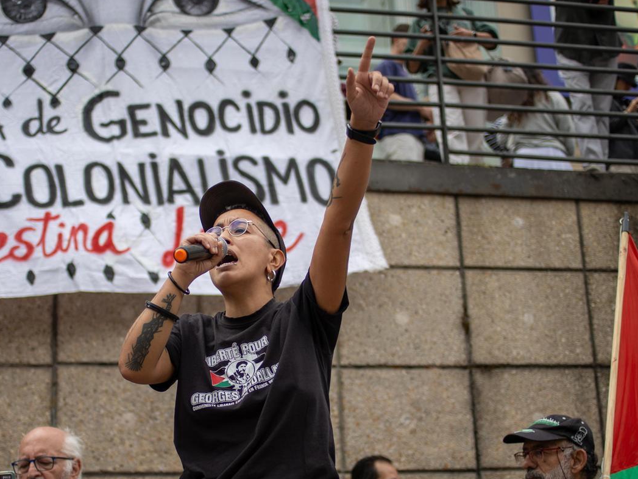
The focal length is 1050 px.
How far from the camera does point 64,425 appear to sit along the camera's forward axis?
230 inches

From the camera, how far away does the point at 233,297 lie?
128 inches

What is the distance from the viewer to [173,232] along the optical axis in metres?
6.16

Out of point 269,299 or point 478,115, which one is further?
point 478,115

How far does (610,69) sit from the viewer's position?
7.76m

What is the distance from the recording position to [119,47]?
21.2 ft

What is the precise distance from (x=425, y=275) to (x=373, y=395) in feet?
2.84

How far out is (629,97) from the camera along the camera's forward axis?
9.79 meters

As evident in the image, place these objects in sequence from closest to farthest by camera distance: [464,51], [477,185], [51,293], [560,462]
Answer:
[560,462] → [51,293] → [477,185] → [464,51]

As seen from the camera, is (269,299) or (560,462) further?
(560,462)

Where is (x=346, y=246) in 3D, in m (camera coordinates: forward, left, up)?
(3.07, -0.08, -0.02)

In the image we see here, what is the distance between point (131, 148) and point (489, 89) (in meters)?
3.22

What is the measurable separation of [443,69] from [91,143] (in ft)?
9.52

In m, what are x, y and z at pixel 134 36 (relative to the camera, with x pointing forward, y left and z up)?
(6.50, 1.15, 1.27)

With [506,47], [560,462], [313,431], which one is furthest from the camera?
[506,47]

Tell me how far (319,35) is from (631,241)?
8.58 ft

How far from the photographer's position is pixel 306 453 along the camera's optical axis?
2.90 meters

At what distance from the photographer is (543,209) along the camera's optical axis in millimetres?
7119

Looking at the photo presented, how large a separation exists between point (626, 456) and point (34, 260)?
129 inches

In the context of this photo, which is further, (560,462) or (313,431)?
(560,462)

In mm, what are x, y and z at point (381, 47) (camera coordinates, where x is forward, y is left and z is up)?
(11252, -657, 2036)

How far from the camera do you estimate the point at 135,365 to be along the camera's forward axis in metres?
3.14

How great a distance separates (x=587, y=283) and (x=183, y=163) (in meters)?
2.75
